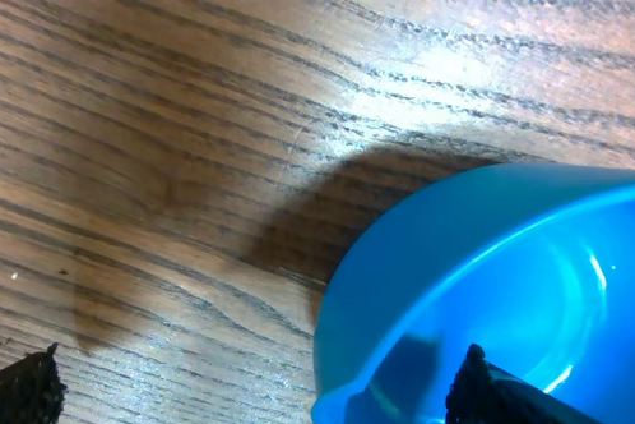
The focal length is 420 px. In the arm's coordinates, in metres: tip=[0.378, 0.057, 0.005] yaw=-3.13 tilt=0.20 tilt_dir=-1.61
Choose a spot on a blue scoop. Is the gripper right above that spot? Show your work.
Blue scoop: pixel (513, 262)
Going straight down, the gripper lands at: (260, 350)
Gap right in the image: about 0.060 m
Gap up in the image: about 0.025 m
Image right, in the arm's axes = (cos(yaw), sin(yaw)) = (cos(-3.13), sin(-3.13)) = (-1.000, -0.012)
Image up, in the arm's axes = (-sin(yaw), cos(yaw)) = (0.012, -1.000)
Move = gap right * image right + gap up * image up = 0.060 * (-1.000, -0.012) + 0.025 * (0.012, -1.000) = (-0.060, -0.026) m
Goal = tip + move = (0.378, 0.057) + (-0.060, -0.026) = (0.318, 0.031) m
Length of the move = sqrt((-0.060)^2 + (-0.026)^2) = 0.065 m
Lined up (within 0.02 m)? 0.065 >= 0.02, so no
